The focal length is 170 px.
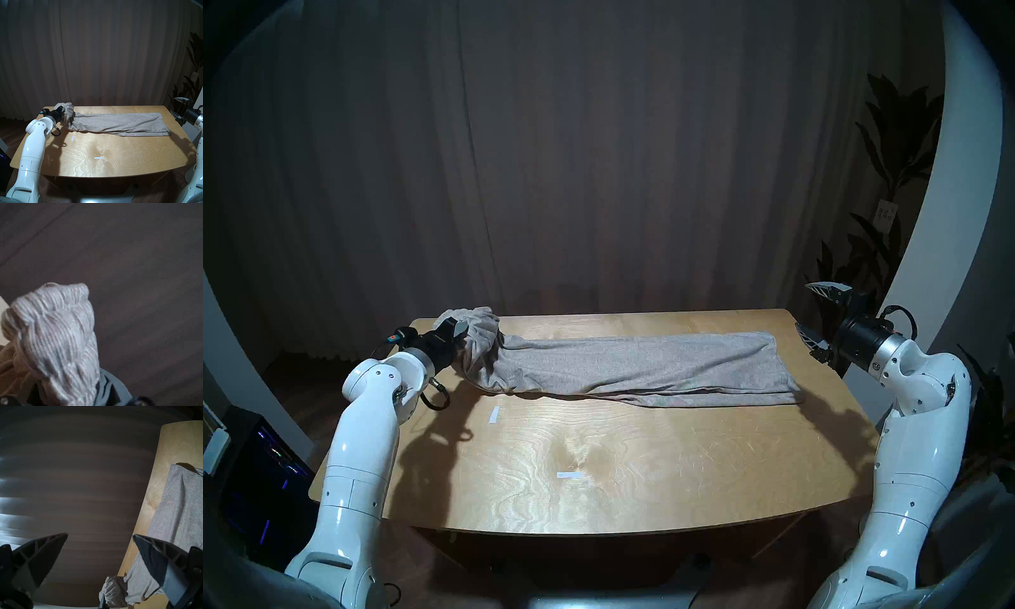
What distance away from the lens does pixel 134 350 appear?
990mm

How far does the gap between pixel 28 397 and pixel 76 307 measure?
0.054m

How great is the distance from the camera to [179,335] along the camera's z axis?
0.975 meters

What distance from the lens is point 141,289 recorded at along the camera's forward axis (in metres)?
0.858

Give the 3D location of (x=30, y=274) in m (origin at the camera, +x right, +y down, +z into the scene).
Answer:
(-0.340, -0.148, 0.786)

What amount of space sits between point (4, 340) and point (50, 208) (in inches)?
25.19

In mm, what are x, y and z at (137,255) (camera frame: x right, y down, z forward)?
(165, -225, 798)

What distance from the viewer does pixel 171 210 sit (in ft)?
2.422

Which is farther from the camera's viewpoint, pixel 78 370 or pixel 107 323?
pixel 107 323

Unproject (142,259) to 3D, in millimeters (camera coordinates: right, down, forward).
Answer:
(191, -209, 806)

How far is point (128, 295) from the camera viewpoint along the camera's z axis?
865 mm

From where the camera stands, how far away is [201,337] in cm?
99.5

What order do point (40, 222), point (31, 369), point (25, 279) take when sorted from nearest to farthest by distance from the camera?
point (31, 369), point (40, 222), point (25, 279)

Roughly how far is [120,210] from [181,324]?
25.87 inches

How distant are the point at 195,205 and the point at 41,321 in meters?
0.921

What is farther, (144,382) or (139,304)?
(144,382)

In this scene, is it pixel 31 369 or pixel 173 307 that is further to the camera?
pixel 173 307

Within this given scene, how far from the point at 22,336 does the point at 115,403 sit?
56 millimetres

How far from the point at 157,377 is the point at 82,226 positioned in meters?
0.986

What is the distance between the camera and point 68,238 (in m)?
0.746

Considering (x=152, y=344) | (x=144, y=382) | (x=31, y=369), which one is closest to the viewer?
(x=31, y=369)

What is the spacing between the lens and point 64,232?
73.5cm

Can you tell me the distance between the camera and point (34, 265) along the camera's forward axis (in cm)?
77.3
